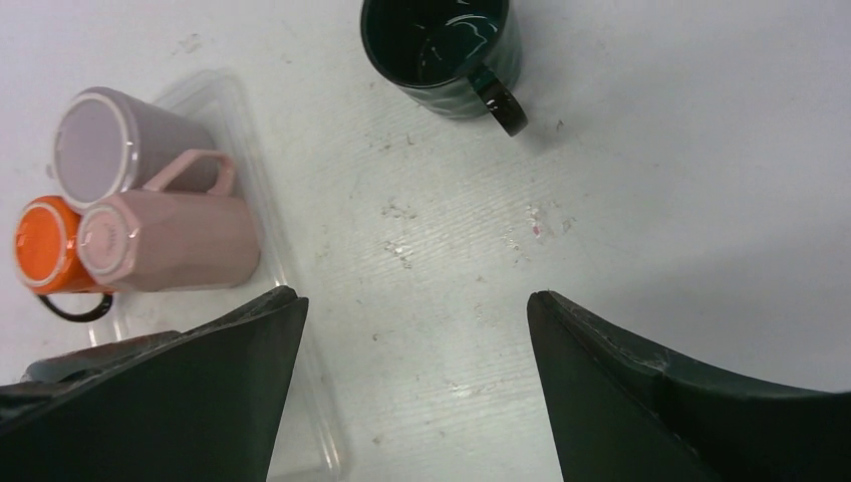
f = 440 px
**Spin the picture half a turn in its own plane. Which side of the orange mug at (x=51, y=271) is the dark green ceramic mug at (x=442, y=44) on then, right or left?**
left

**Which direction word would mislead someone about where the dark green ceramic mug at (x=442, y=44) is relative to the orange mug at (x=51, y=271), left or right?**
left

